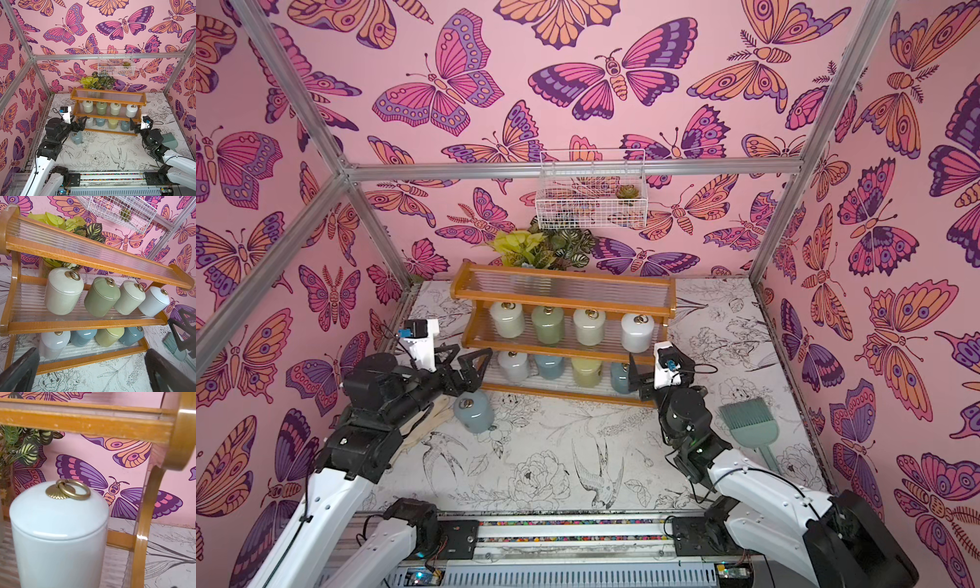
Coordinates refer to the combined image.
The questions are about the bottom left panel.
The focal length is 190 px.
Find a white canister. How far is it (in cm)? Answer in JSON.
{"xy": [60, 545], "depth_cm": 12.2}
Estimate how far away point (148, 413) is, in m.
0.098
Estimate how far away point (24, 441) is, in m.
0.421
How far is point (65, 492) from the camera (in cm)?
13.3
